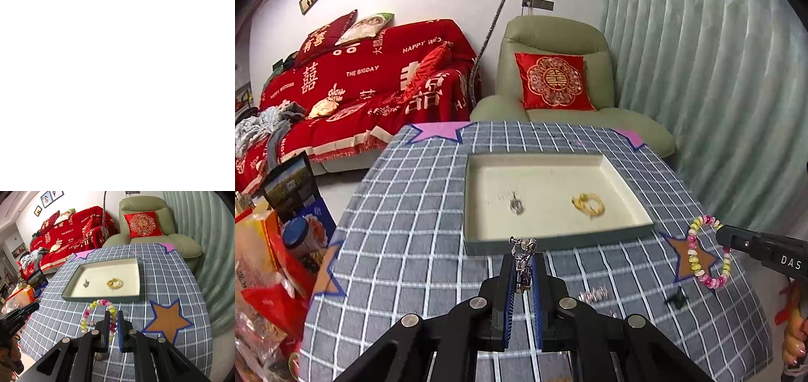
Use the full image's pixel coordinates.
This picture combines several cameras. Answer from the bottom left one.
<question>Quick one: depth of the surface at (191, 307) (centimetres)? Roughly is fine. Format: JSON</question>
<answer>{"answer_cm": 23}</answer>
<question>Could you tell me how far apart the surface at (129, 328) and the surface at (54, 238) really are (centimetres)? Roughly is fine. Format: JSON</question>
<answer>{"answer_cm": 229}</answer>
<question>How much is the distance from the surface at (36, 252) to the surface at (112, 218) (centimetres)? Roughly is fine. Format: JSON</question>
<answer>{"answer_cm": 203}</answer>
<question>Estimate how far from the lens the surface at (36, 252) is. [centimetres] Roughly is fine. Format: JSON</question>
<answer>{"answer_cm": 165}</answer>
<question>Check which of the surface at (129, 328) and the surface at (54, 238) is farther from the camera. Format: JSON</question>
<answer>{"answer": "surface at (54, 238)"}</answer>
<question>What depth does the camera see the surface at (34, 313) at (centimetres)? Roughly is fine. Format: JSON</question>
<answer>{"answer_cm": 33}</answer>
